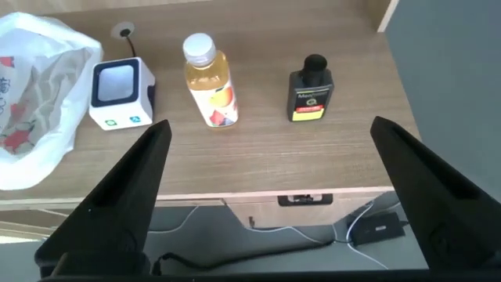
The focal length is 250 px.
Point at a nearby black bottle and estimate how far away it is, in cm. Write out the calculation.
Location: (311, 92)
Edge pixels: (289, 86), (332, 90)
Apparent span = √((332 − 289)² + (90 − 86)²) = 43 px
Real span ≈ 6.2 cm
Distance from the camera = focal length × real span ÷ apparent span = 250 × 6.2 ÷ 43 = 36.0 cm
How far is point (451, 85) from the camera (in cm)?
134.9
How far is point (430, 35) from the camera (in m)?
1.492
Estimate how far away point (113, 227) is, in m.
0.067
